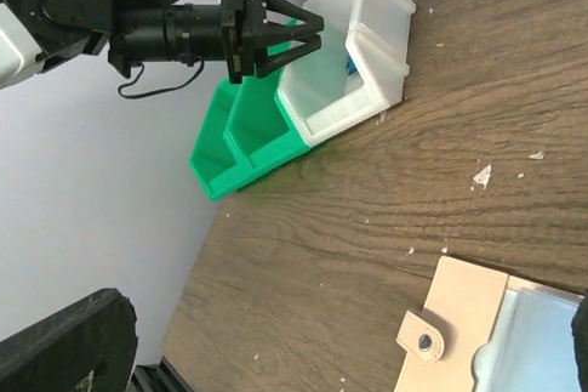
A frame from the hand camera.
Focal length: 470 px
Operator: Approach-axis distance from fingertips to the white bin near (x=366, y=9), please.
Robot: about 39.5 centimeters
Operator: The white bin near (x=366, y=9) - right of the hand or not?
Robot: yes
